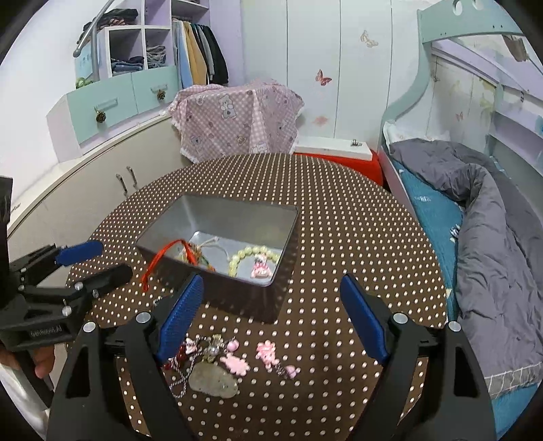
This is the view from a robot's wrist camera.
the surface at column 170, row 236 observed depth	22.2 cm
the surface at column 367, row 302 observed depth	8.0 cm
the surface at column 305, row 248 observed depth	24.6 cm
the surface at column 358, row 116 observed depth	135.0 cm
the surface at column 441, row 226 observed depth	64.1 cm
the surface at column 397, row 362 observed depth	4.6 cm
